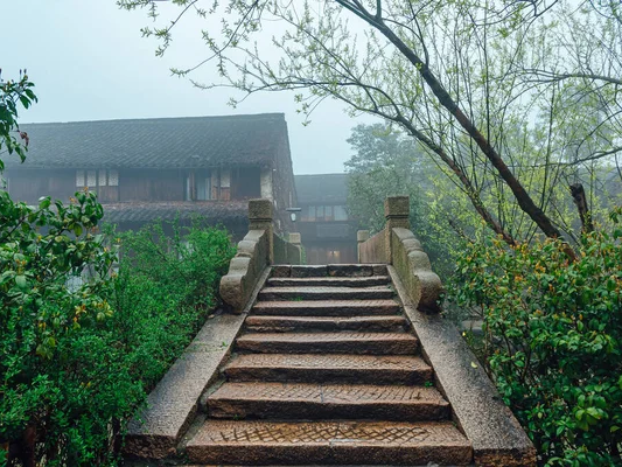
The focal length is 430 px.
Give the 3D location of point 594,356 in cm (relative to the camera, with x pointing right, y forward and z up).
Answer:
(188, 287, -82)

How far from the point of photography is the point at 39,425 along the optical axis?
236cm

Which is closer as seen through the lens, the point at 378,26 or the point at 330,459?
the point at 330,459

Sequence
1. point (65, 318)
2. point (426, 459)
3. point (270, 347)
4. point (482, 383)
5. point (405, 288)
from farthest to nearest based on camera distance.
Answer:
point (405, 288)
point (270, 347)
point (482, 383)
point (426, 459)
point (65, 318)

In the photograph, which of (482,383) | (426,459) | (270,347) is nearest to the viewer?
(426,459)

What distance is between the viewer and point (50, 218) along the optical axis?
2582 millimetres

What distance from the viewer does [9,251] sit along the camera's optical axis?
2.01m

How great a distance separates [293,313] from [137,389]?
267 cm

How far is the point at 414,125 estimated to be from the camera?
586cm

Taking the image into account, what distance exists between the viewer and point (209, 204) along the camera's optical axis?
1735cm

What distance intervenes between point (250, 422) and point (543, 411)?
2207 mm

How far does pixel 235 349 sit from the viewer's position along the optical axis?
15.3 ft

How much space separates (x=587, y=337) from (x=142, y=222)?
1619 cm

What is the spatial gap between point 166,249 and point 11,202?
337cm

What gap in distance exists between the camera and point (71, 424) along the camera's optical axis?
2.57 m

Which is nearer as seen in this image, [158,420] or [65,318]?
[65,318]

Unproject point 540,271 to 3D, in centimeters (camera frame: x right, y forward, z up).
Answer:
(180, 338, -30)

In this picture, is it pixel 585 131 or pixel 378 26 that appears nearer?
pixel 378 26

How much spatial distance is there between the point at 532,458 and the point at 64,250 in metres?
3.34

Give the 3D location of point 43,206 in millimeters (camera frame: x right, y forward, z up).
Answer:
(-1552, 2441, 159)

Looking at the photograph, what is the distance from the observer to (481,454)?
296 cm

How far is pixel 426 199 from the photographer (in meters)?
18.9

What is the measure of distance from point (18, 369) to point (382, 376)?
2.97 metres
